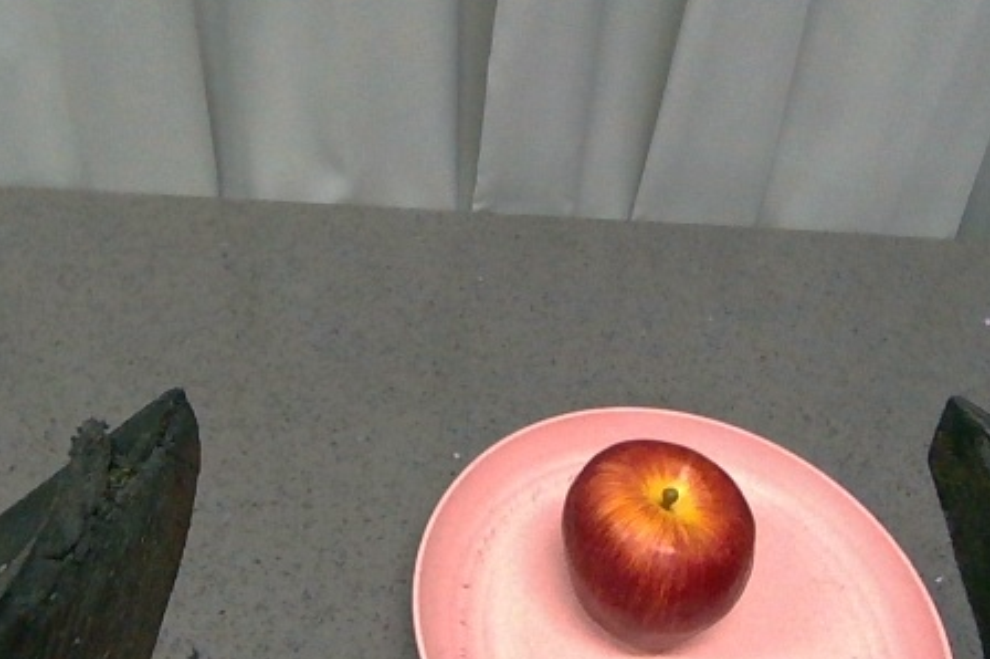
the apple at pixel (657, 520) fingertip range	27.6 cm
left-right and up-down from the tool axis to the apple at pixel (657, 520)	6.3 cm right, then 20.1 cm down
